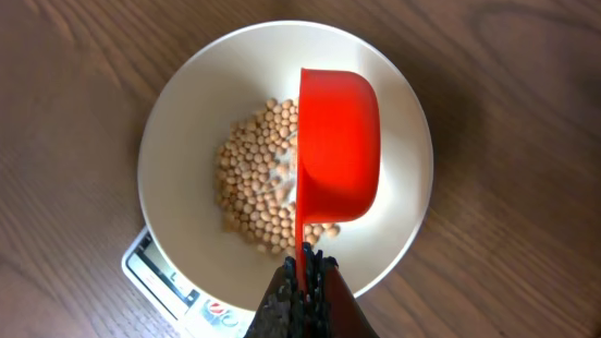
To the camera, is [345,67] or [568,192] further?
[568,192]

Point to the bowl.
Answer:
(180, 145)

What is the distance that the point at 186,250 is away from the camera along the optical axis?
20.9 centimetres

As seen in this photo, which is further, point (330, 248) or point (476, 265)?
point (476, 265)

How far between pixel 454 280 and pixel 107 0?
1.356 ft

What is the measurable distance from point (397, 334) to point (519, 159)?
164mm

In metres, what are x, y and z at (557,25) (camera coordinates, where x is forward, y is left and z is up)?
(0.287, -0.210, 0.117)

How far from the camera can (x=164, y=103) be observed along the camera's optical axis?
0.702 feet

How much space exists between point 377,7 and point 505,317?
0.888 feet

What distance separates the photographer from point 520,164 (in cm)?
27.5

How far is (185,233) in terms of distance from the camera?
21.7cm

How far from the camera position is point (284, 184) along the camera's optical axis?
25.4cm

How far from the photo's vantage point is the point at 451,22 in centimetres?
30.0

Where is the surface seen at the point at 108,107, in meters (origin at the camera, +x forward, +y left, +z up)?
(0.333, 0.184, 0.059)

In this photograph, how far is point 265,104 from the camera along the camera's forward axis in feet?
0.868

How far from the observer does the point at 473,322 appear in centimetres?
26.3

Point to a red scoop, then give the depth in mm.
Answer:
(338, 145), 100 mm

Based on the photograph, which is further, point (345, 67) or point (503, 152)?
point (503, 152)

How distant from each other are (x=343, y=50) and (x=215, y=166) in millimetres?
124
